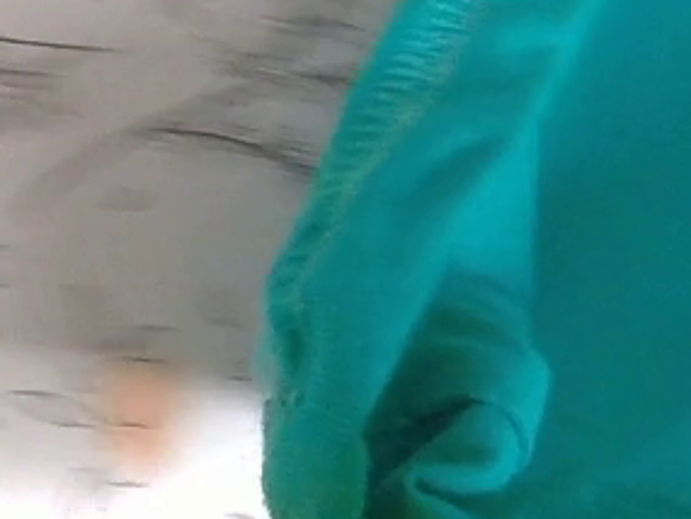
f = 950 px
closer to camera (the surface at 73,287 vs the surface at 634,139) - the surface at 73,287
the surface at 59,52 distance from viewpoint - 14.1 cm
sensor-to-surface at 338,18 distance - 15.4 cm
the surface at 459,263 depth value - 15.1 cm
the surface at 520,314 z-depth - 15.7 cm
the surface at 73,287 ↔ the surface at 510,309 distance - 6.9 cm
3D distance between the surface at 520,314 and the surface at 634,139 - 3.8 cm
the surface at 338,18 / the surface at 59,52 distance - 4.5 cm
